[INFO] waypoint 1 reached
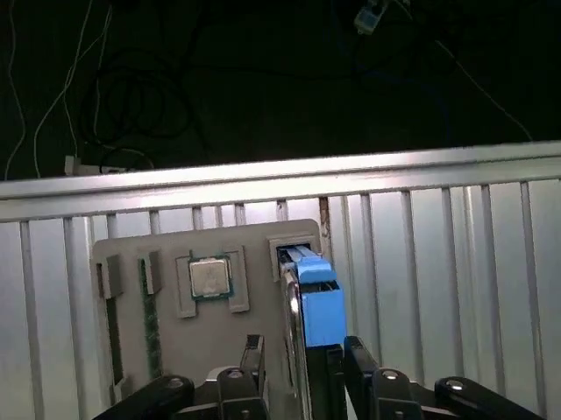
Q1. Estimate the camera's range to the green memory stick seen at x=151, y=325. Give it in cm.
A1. 29.6

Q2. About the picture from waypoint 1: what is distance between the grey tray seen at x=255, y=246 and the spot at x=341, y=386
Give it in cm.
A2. 16.6

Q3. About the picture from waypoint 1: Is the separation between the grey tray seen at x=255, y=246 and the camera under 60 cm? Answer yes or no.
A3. yes

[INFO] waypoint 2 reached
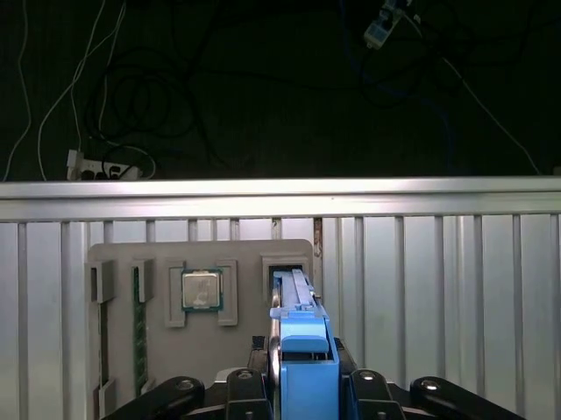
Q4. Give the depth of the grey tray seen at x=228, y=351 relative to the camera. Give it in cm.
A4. 32.1

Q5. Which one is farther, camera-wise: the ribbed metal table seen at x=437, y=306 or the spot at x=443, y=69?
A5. spot at x=443, y=69

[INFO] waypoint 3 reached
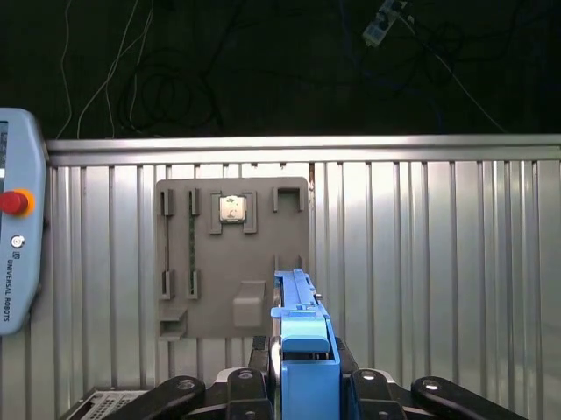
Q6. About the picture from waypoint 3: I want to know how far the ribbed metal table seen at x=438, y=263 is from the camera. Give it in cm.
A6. 48.0

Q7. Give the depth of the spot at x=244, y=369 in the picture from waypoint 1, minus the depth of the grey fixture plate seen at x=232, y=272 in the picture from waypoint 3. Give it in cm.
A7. -36.2

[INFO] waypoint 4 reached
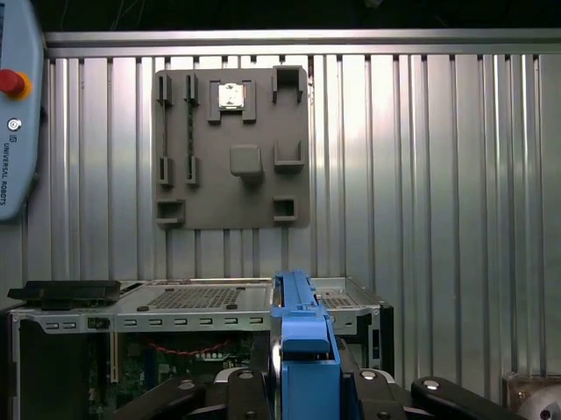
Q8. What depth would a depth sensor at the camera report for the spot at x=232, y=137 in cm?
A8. 46.5

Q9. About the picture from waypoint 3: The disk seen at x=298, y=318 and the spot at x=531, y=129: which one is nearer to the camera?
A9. disk seen at x=298, y=318

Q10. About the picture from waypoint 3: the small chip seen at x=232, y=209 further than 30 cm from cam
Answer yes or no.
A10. yes

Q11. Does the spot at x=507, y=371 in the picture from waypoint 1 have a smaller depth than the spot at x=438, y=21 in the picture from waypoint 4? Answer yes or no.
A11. yes

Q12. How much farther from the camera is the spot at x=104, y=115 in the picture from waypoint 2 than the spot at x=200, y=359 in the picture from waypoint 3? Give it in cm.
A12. 67.7

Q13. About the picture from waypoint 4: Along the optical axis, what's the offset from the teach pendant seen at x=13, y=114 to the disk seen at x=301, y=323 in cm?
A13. -30.1

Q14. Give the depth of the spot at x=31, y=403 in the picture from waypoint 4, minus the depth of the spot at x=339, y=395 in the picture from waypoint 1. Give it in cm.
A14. 15.2

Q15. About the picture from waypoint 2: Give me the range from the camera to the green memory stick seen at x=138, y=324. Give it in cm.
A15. 30.0

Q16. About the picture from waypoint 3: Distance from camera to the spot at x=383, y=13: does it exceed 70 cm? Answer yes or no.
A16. yes

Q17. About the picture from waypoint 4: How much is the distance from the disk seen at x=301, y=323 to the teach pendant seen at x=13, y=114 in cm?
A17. 48.9

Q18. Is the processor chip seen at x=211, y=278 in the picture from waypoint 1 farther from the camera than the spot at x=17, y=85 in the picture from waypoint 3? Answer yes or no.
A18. no

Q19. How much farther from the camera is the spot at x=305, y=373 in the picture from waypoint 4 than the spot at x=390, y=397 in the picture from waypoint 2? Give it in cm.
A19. 2.3

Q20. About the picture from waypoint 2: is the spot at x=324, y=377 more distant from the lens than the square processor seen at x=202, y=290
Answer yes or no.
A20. no

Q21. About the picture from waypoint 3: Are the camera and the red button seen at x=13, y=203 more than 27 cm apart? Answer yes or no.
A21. yes

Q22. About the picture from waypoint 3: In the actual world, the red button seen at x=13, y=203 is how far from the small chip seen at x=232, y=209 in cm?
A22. 26.8

